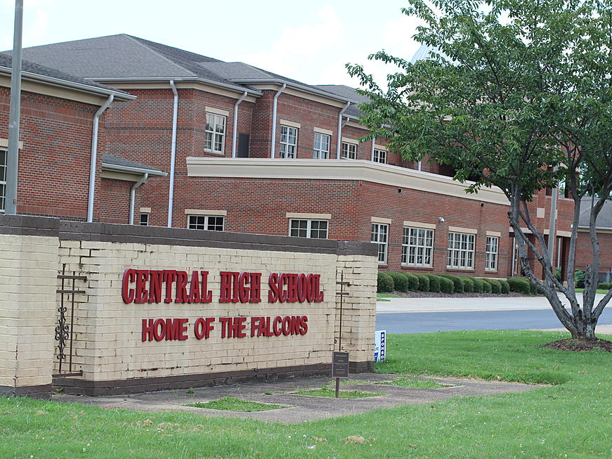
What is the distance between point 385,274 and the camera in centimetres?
4077

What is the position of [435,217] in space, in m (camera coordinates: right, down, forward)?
(6.31, -0.58, 45.23)

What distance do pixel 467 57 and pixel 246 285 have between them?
894 cm

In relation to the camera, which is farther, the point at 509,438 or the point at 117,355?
the point at 117,355

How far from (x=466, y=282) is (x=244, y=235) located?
114 ft

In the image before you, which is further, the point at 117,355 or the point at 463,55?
the point at 463,55

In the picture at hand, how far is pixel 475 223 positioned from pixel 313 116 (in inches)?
398

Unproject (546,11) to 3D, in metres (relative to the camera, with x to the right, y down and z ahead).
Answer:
(4.80, -4.35, 18.59)

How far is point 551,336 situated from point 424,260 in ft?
75.4

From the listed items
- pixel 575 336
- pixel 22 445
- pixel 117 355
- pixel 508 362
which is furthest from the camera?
pixel 575 336

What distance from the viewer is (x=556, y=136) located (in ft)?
65.2

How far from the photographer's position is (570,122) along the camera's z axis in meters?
18.7

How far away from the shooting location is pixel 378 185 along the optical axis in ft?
133

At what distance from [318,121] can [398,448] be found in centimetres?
4009

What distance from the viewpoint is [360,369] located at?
47.2 ft

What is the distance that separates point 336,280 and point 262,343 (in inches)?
80.0

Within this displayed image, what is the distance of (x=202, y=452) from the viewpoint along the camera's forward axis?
7.64 m

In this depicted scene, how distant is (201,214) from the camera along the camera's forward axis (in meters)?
41.6

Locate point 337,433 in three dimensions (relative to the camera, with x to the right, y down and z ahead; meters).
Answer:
(0.29, 1.90, 8.68)

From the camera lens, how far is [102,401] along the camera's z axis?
10.4m

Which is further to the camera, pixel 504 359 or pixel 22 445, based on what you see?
pixel 504 359

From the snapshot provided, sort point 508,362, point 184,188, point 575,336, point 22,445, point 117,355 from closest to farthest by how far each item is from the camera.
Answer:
1. point 22,445
2. point 117,355
3. point 508,362
4. point 575,336
5. point 184,188

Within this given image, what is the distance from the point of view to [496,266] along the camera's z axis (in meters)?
51.3
